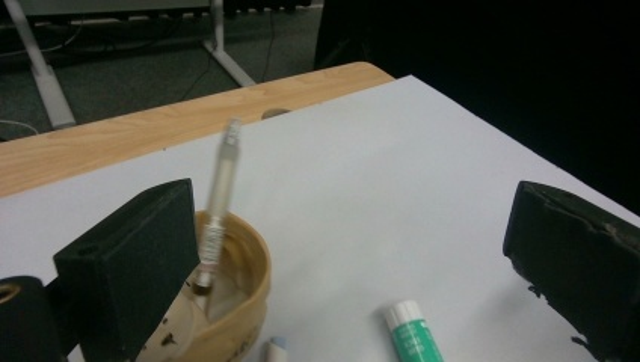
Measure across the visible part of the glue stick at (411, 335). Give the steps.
Actual size ~ 2.3 cm
Edges: (394, 343), (426, 329)
Apparent size = sqrt((426 - 394)**2 + (343 - 329)**2) = 35 px
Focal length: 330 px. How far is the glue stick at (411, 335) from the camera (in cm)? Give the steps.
Depth = focal length * actual size / apparent size = 330 * 2.3 / 35 = 21.7 cm
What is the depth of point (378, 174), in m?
0.352
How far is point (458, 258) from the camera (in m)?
0.291
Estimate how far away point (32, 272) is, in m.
0.216
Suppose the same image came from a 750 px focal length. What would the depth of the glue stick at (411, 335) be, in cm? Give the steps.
Depth = focal length * actual size / apparent size = 750 * 2.3 / 35 = 49.3 cm
